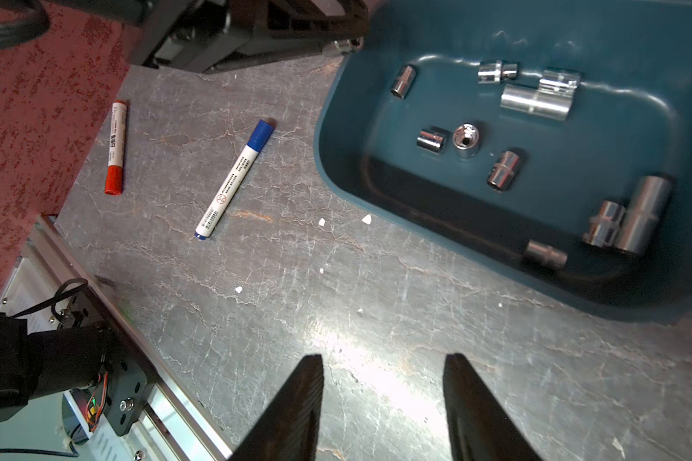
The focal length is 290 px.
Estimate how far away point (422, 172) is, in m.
0.254
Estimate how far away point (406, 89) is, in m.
0.270
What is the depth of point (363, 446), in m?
0.229
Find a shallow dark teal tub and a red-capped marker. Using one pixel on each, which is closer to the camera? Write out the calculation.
Shallow dark teal tub: pixel (683, 108), depth: about 18.7 cm
Red-capped marker: pixel (120, 108), depth: about 44.9 cm
Comparison: 18.7 < 44.9
Answer: shallow dark teal tub
